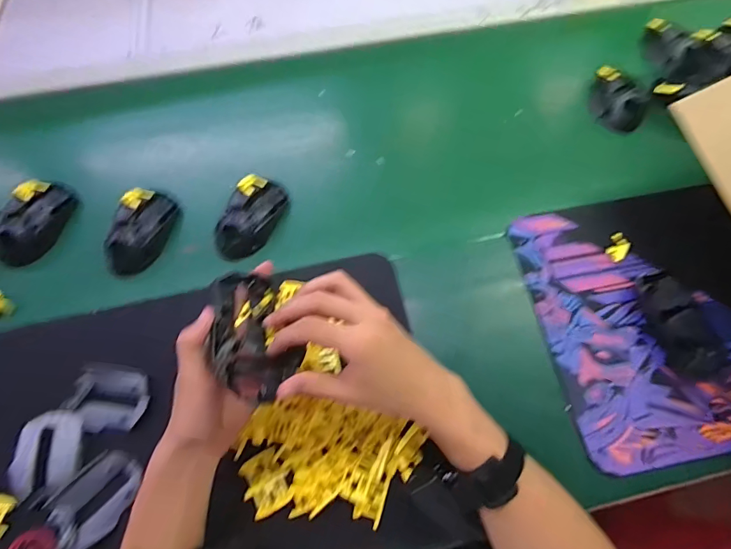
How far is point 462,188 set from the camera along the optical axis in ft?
2.39

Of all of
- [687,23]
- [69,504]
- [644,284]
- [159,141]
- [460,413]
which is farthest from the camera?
[687,23]

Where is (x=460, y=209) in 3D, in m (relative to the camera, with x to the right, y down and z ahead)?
(0.168, -0.117, 0.737)

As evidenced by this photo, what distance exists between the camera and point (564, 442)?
1.433ft

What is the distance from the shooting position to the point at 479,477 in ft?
1.21

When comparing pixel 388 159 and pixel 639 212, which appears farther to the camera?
pixel 388 159

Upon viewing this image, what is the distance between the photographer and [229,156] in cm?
65.0

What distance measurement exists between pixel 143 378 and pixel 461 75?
62.2cm

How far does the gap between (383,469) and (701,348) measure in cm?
36.9

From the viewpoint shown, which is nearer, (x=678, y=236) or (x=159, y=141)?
(x=678, y=236)

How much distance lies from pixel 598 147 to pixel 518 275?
0.30 meters

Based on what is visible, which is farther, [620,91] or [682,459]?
[620,91]

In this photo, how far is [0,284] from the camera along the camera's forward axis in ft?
1.76

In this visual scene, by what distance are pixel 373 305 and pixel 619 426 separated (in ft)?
0.99

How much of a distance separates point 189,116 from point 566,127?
59.6 cm

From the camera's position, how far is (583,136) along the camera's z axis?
25.63 inches

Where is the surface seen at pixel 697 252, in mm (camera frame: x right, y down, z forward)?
(447, -31, 556)

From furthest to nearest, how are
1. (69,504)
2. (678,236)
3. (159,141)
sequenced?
(159,141) > (678,236) > (69,504)

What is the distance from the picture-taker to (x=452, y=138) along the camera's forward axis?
2.325 ft

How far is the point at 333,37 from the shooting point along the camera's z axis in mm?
771

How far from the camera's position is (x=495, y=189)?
2.365 feet

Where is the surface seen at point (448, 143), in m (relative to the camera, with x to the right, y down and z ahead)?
(0.143, -0.226, 0.711)

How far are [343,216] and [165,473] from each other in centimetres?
45.5
